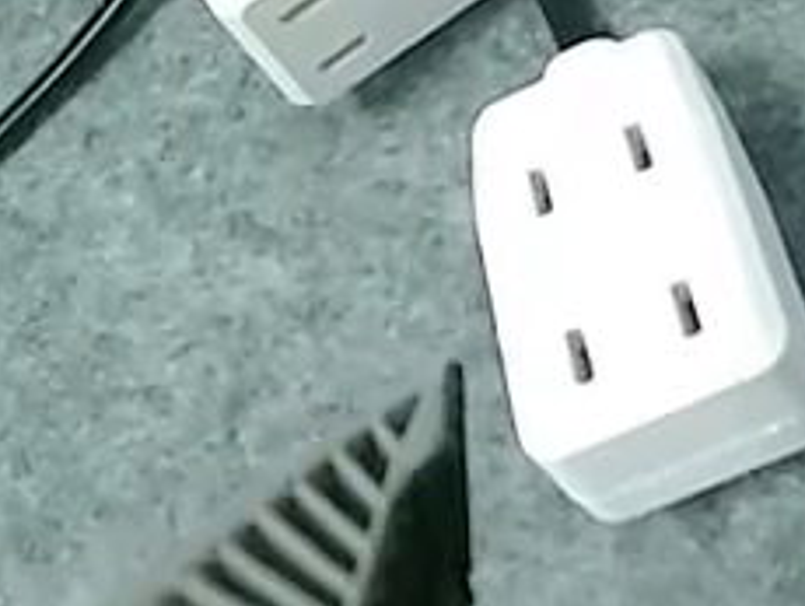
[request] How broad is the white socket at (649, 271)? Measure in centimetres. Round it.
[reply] Approx. 3 cm
